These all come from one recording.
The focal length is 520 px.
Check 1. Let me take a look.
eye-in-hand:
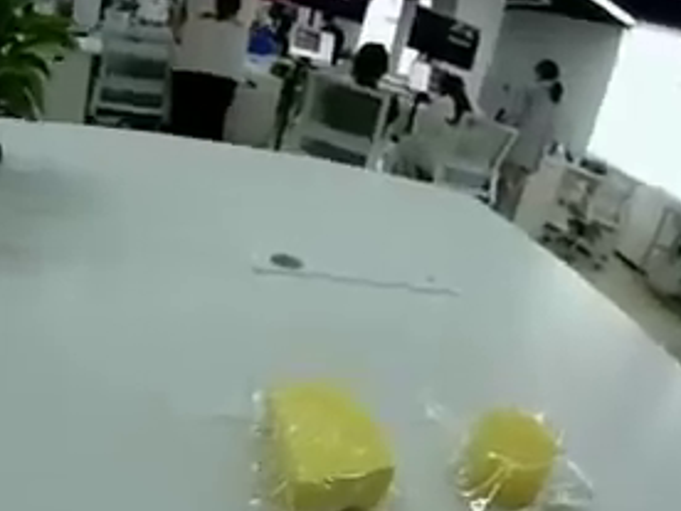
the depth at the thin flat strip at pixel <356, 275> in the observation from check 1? 68.3 centimeters
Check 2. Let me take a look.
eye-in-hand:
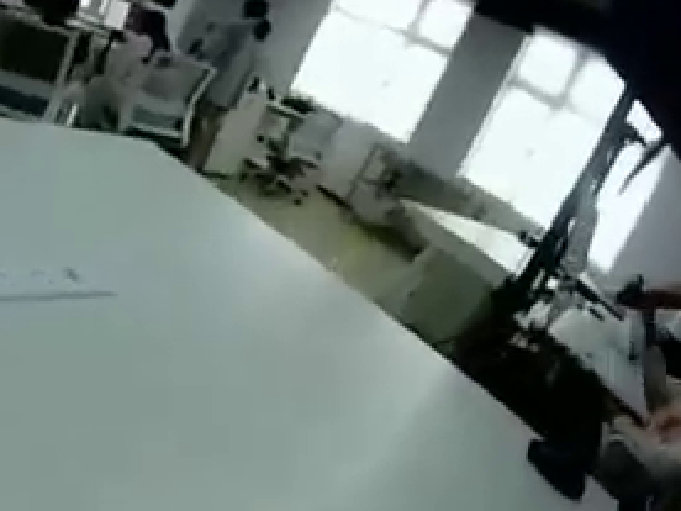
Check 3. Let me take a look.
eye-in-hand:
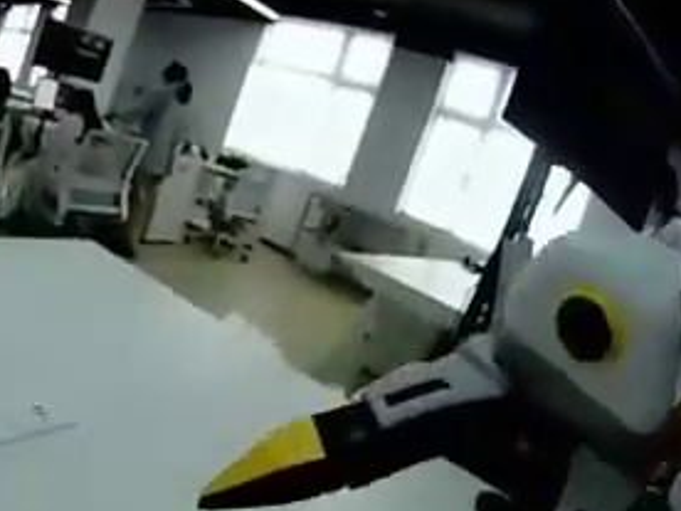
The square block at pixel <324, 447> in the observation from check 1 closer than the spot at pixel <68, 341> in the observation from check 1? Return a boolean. true
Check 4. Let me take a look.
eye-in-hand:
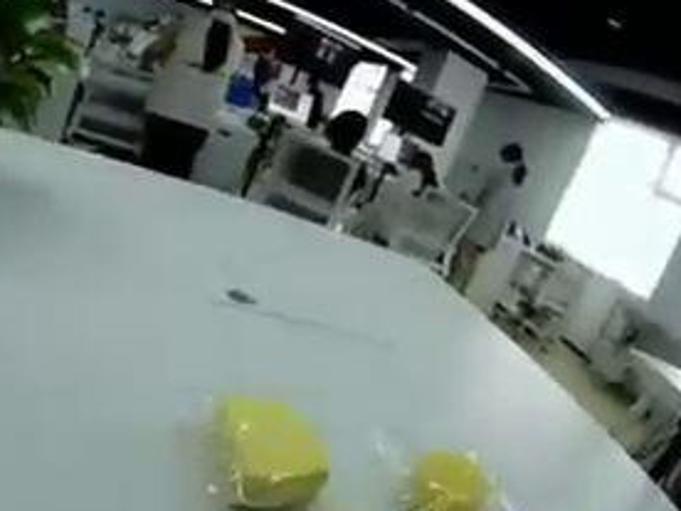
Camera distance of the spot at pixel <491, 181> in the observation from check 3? 476.1 centimeters
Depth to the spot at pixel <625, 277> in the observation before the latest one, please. 14.8 centimeters
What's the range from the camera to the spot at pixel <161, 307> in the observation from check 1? 47.8 centimeters
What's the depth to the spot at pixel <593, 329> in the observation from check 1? 78.3 centimeters
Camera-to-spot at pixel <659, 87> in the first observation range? 462.3 centimeters
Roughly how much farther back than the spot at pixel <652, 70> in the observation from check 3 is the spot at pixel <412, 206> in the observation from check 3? 412.8 centimeters
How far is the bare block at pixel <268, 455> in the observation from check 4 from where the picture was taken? 34.6 centimeters
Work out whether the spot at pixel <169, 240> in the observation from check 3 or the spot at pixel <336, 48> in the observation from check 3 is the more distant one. the spot at pixel <336, 48> in the observation from check 3
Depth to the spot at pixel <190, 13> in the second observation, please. 629.7 centimeters
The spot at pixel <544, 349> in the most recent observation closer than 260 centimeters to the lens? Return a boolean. false
